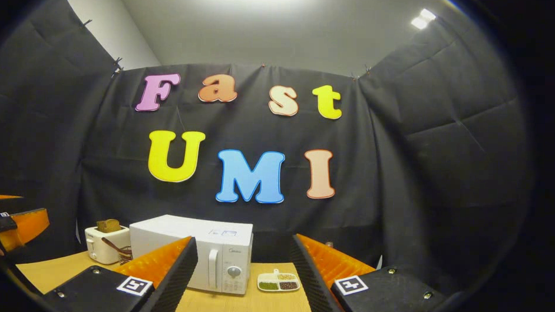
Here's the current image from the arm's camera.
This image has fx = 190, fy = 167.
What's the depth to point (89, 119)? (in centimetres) 77.7cm
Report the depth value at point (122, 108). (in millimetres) 913mm
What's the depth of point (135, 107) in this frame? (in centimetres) 93.3cm
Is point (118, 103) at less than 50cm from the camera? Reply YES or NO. NO
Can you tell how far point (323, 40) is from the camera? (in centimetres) 197.6cm
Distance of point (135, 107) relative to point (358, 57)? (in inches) 106.7in
